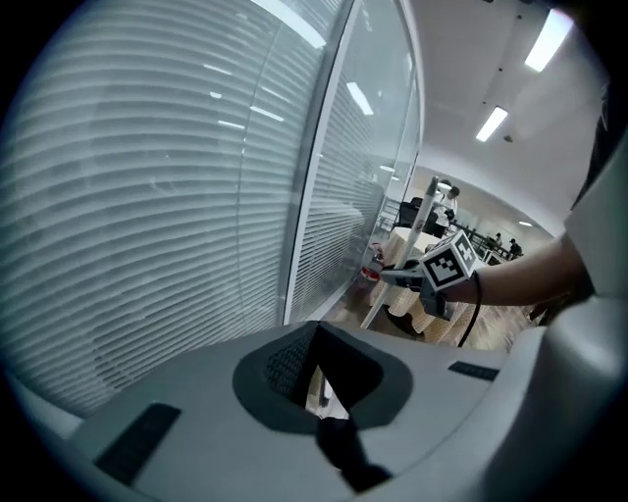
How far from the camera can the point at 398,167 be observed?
128.8 centimetres

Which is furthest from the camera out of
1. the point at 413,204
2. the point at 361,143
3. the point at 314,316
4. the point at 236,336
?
the point at 413,204

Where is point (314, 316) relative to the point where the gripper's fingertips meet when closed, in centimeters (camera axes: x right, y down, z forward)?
(-1.7, 45.2, 95.7)

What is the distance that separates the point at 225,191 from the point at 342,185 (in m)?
0.474

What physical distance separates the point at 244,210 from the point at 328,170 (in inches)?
12.42

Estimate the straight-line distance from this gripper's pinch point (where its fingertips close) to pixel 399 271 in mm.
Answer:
259

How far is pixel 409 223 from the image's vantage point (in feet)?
5.987

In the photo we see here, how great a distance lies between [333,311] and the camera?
122.1 cm

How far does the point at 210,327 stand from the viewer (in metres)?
0.324

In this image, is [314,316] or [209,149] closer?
[209,149]

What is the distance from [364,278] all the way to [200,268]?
1.527 m

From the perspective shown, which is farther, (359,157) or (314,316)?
(314,316)

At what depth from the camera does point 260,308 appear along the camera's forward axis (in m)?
0.480

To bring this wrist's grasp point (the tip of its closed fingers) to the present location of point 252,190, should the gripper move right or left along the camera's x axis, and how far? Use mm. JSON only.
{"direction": "left", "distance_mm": 141}

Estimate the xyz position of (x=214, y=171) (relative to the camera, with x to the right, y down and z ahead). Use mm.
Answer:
(-174, -136, 210)

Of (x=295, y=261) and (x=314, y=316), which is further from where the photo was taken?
(x=314, y=316)

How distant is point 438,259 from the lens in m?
0.202

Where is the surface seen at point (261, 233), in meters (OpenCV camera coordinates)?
(-0.136, -0.039, 0.359)

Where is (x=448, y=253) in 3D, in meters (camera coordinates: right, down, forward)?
(0.208, 0.006, 0.186)

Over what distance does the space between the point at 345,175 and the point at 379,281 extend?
2.754 feet

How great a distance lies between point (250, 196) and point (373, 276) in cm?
146.5

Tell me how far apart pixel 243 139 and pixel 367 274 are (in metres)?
1.536

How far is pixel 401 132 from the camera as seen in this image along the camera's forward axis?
96.0 centimetres

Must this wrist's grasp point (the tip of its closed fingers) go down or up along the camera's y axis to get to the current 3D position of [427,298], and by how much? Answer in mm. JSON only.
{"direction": "down", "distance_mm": 40}

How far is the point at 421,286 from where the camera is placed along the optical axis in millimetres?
245

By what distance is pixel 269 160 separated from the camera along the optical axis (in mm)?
285

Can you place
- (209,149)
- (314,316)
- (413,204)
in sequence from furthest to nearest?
(413,204) → (314,316) → (209,149)
